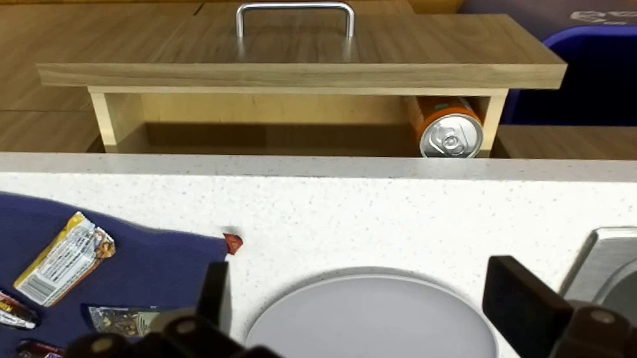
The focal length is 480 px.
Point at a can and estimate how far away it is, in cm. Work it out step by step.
Location: (442, 116)
Opposite edges: (413, 126), (481, 126)
Apparent size = 481 - 413 = 68 px
True size ≈ 5.7 cm
Depth = focal length * true size / apparent size = 480 * 5.7 / 68 = 40.2 cm
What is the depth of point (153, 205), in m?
0.42
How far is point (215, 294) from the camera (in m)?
0.13
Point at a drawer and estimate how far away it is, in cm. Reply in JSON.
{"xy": [14, 132], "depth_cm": 55.0}
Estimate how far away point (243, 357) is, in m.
0.10
